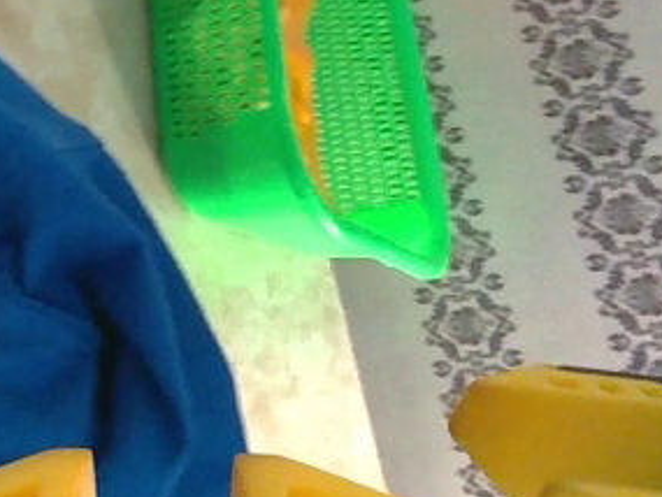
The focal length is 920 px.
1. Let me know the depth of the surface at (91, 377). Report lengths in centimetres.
22.3
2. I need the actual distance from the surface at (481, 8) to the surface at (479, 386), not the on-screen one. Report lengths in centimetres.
55.1
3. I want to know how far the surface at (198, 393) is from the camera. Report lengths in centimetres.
24.1
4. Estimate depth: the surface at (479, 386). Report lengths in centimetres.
24.0
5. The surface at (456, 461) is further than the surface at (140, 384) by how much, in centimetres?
54.9
